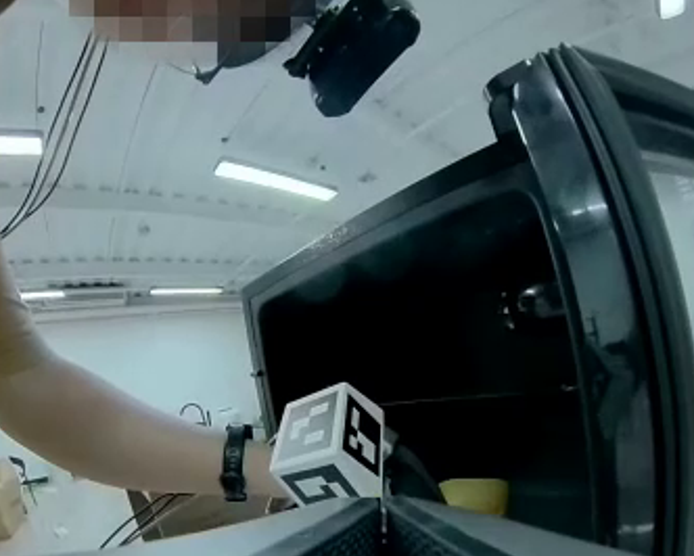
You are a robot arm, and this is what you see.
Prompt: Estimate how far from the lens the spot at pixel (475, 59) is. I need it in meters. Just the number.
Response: 2.57

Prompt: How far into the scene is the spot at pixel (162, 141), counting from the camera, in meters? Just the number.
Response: 2.97

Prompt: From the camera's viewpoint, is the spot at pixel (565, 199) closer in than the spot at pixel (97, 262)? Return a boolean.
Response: True

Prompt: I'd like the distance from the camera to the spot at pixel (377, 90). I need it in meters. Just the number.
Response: 2.90

